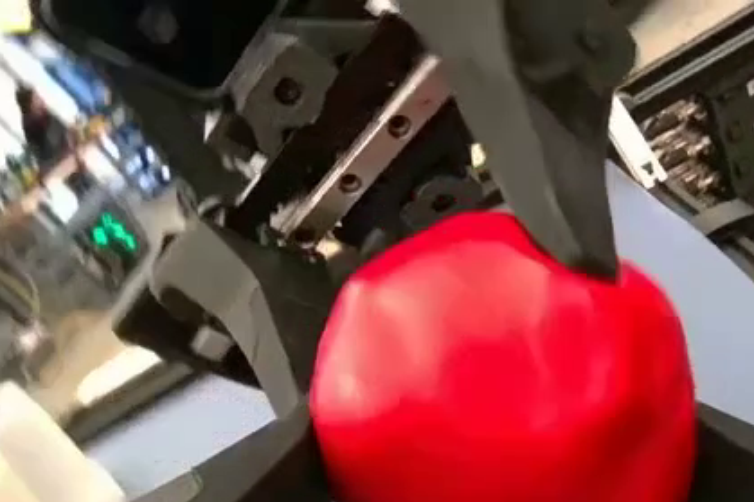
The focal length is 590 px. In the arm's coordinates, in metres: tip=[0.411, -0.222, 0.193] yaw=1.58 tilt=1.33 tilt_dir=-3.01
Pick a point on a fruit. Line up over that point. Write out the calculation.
Fruit: at (353, 450)
Going straight down, the gripper lands at: (501, 430)
Gap right in the image ≈ -0.015 m
Gap up in the image ≈ -0.019 m
Image right, in the arm's axes = (cos(yaw), sin(yaw)) = (cos(1.58), sin(1.58)) = (-0.009, 1.000)
Image up, in the arm's axes = (-sin(yaw), cos(yaw)) = (-1.000, -0.009)
Move = gap right × image right + gap up × image up = -0.015 × (-0.009, 1.000) + (-0.019) × (-1.000, -0.009) = (0.019, -0.015) m
New position = tip + move = (0.411, -0.222) + (0.019, -0.015) = (0.430, -0.237) m
Length of the move = √(0.019² + (-0.015)²) = 0.024 m
Lined up before moving (within 0.02 m)? 0.024 ≥ 0.02, so no
